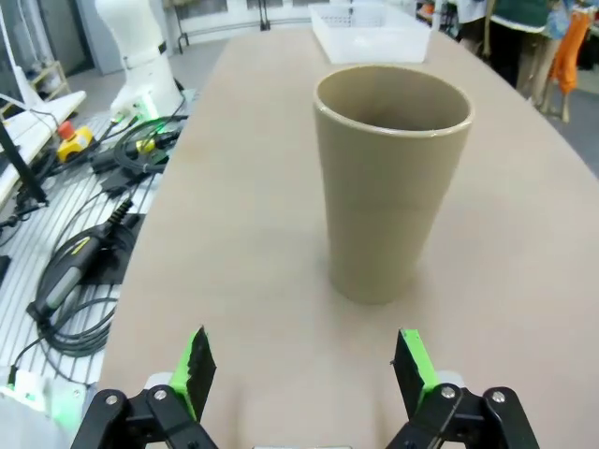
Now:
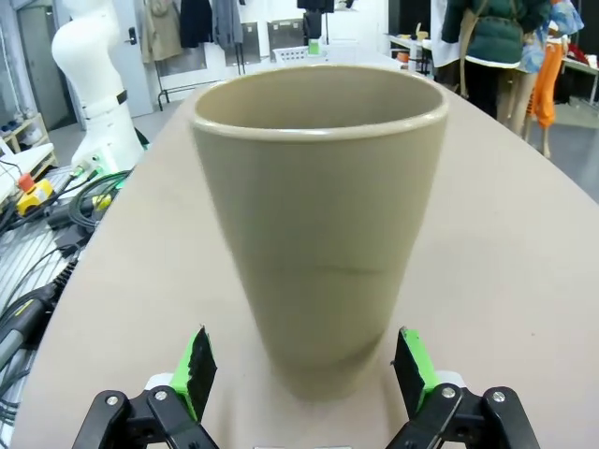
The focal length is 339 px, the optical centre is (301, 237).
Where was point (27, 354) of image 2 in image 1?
[83, 289]
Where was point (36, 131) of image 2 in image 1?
[55, 79]
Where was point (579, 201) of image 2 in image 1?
[580, 172]
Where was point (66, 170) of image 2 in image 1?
[100, 117]
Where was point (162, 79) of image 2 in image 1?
[182, 23]
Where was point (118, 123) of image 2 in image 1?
[158, 72]
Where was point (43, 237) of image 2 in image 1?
[87, 180]
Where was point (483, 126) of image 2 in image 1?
[502, 94]
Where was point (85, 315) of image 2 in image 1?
[167, 245]
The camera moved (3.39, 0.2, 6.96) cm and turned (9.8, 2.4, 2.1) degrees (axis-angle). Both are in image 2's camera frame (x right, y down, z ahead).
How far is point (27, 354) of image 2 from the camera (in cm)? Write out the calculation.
In image 1: (83, 289)
Lens distortion: too large to triangulate
Estimated depth ~ 35.0 cm
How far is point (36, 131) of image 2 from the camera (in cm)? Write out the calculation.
In image 1: (55, 79)
Lens distortion: too large to triangulate
Estimated depth ~ 239.7 cm
